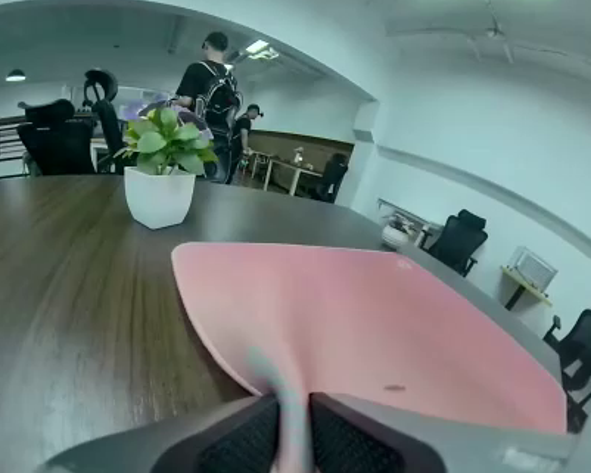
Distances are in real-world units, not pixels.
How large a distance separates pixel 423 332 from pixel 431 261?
44.5 centimetres

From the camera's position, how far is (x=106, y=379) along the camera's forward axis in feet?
0.252

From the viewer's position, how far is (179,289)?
0.532 feet

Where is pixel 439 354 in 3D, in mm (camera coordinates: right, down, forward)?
(116, 87, 142)

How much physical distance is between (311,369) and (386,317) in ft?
0.281

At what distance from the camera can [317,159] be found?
4357mm

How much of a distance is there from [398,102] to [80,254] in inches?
151.95

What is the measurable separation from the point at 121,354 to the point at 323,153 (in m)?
4.488

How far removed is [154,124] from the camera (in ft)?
0.647

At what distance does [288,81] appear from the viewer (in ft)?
16.672

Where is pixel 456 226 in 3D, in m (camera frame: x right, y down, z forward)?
(1.839, -0.184, 2.303)

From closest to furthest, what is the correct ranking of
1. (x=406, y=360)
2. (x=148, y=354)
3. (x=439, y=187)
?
(x=148, y=354), (x=406, y=360), (x=439, y=187)

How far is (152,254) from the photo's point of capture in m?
0.199

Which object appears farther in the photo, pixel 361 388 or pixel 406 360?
pixel 406 360

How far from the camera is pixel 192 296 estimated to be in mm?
152

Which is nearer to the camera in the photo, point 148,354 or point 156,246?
point 148,354

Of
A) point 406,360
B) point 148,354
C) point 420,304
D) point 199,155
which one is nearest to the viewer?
point 148,354

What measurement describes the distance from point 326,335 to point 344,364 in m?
0.022

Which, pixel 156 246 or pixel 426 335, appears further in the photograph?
pixel 156 246

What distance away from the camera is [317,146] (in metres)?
4.361

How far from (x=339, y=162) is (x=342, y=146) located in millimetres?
590

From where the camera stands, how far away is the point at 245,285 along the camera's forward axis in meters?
0.153

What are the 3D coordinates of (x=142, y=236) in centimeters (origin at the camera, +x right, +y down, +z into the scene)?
(-17.3, -0.6, 22.3)
